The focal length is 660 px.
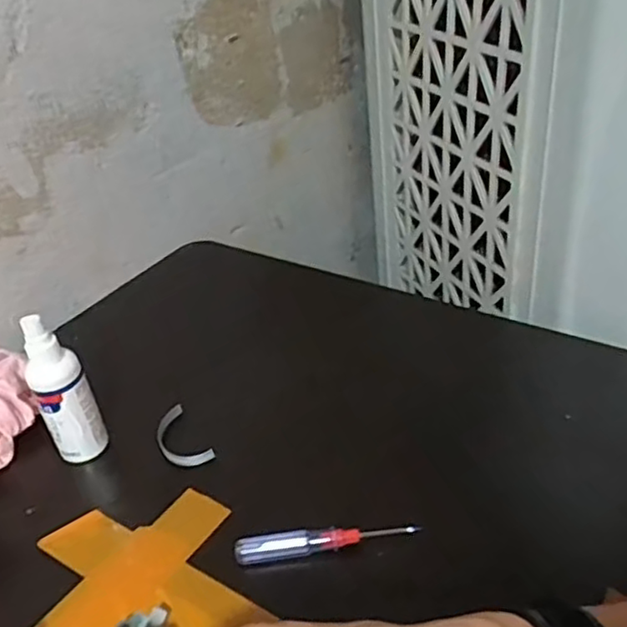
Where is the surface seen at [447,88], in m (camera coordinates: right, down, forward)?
(0.156, -0.261, 0.765)

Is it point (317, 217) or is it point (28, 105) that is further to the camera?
point (317, 217)

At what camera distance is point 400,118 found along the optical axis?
0.886 m

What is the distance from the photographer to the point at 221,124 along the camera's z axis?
837 mm

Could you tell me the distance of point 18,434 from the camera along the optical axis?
0.542 m

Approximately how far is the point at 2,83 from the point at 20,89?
1.7 centimetres

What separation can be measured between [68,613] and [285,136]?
2.327 ft

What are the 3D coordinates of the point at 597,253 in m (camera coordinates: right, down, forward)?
(0.299, -0.063, 0.694)

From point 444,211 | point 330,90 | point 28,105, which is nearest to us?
point 28,105

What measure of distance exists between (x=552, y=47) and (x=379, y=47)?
1.080 feet

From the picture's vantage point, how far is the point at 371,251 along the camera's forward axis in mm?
1179

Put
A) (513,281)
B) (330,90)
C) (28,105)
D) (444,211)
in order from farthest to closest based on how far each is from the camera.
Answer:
(330,90) > (444,211) > (513,281) > (28,105)

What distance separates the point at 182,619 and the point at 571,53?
54.3 centimetres

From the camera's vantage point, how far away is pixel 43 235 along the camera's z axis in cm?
65.8

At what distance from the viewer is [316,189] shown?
1.063 metres

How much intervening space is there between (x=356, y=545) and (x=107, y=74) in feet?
1.711

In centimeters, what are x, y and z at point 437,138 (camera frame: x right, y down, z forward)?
(15.5, -21.8, 81.8)

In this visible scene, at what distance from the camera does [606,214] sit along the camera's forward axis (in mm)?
649

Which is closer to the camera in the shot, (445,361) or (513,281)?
(445,361)

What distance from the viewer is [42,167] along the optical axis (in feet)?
2.093

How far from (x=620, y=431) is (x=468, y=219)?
1.229 feet

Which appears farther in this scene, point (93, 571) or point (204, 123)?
point (204, 123)

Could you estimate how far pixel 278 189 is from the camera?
0.979 m
